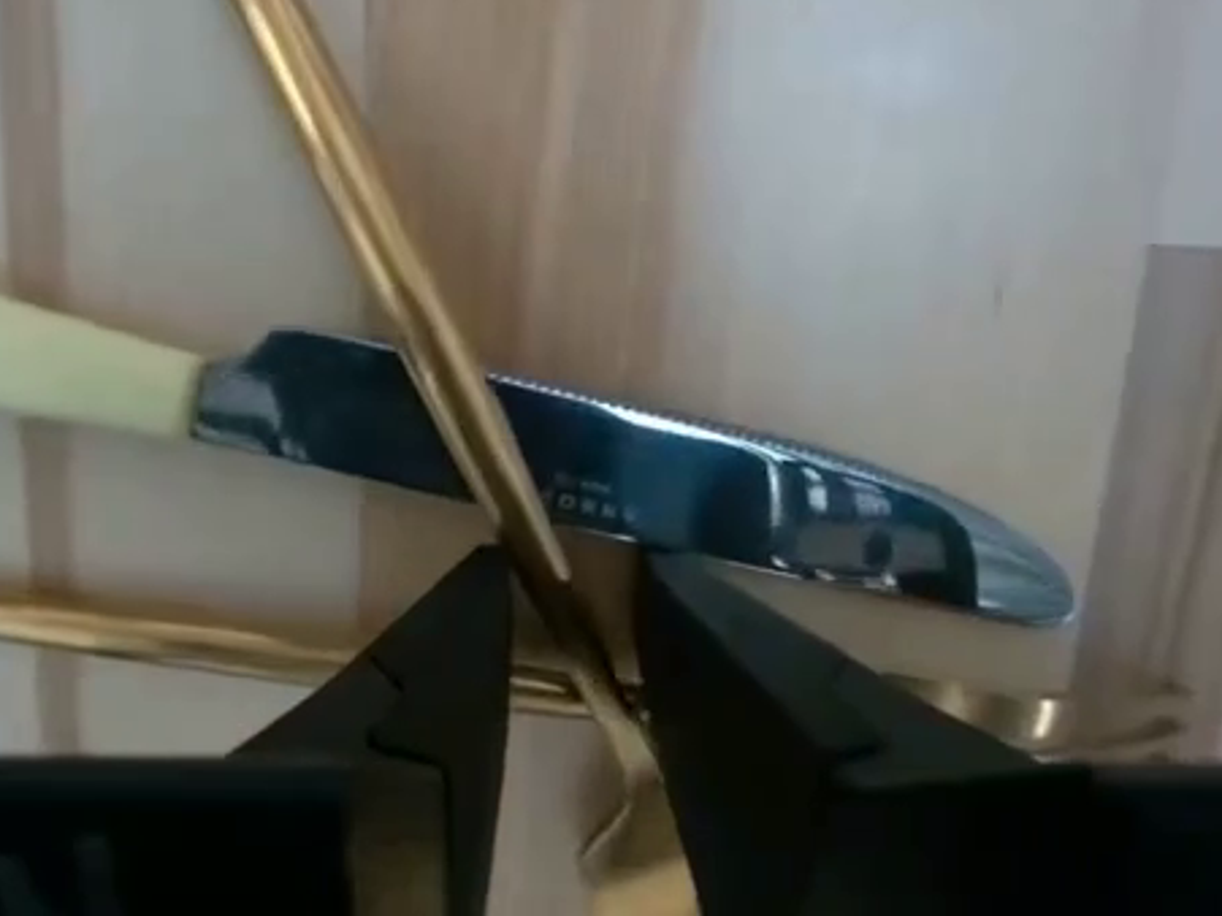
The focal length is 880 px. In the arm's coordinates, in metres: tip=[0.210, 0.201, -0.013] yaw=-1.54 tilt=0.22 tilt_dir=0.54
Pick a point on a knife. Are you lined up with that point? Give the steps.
Knife: at (648, 494)
Where the gripper would land: (580, 580)
Error right in the picture ≈ 0.006 m
Error up in the picture ≈ 0.014 m
Picture right, in the arm's axes = (cos(yaw), sin(yaw)) = (cos(-1.54), sin(-1.54)) = (0.031, -1.000)
Picture up, in the arm's axes = (-sin(yaw), cos(yaw)) = (1.000, 0.031)
Move = error right × picture right + error up × picture up = 0.006 × (0.031, -1.000) + 0.014 × (1.000, 0.031) = (0.014, -0.006) m
Target = tip + move = (0.210, 0.201) + (0.014, -0.006) = (0.224, 0.195) m
Length of the move = √(0.014² + (-0.006)²) = 0.015 m
Lined up (within 0.02 m)? 0.015 < 0.02, so yes
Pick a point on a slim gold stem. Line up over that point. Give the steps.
Slim gold stem: at (540, 551)
Where the gripper would land: (580, 580)
Error right in the picture ≈ -0.005 m
Error up in the picture ≈ 0.007 m
Picture right, in the arm's axes = (cos(yaw), sin(yaw)) = (cos(-1.54), sin(-1.54)) = (0.031, -1.000)
Picture up, in the arm's axes = (-sin(yaw), cos(yaw)) = (1.000, 0.031)
Move = error right × picture right + error up × picture up = -0.005 × (0.031, -1.000) + 0.007 × (1.000, 0.031) = (0.007, 0.005) m
Target = tip + move = (0.210, 0.201) + (0.007, 0.005) = (0.217, 0.206) m
Length of the move = √(0.007² + 0.005²) = 0.009 m
Lined up before moving (within 0.02 m)? 0.009 < 0.02, so yes
